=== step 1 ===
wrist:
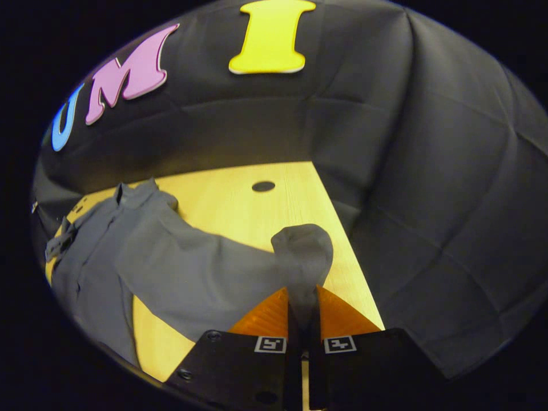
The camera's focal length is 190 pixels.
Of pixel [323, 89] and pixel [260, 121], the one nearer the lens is pixel [323, 89].
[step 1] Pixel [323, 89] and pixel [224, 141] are 28.5 cm apart.
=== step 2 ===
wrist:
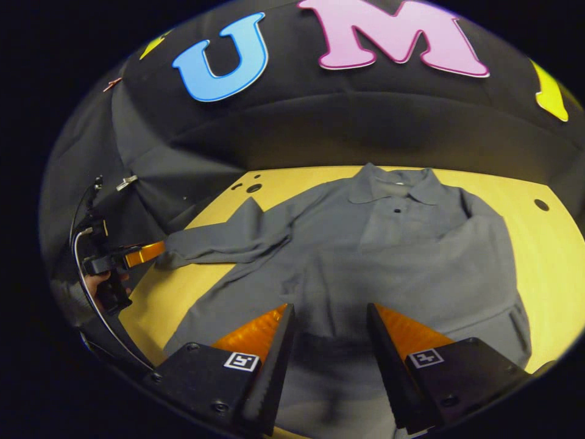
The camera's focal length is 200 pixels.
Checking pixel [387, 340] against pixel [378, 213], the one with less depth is pixel [387, 340].
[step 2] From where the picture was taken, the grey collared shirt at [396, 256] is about 25.2 cm away.
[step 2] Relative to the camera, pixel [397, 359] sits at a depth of 5.9 cm.
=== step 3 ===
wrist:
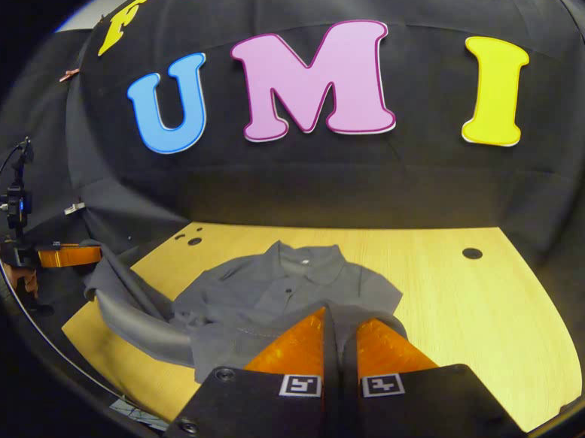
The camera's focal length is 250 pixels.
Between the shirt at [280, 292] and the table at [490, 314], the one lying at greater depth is the shirt.
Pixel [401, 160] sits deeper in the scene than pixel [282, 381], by 43.2 cm.
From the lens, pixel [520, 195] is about 43.1 cm away.
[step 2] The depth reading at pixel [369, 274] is 24.5 cm.
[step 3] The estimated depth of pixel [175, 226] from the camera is 89.8 cm.
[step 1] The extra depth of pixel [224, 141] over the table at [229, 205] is 8.1 cm.
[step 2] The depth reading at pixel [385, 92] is 29.8 cm.
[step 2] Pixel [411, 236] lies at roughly 28.2 cm from the camera.
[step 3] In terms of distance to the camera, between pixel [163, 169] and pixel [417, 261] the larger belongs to pixel [163, 169].
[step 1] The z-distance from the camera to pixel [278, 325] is 8.1 cm.
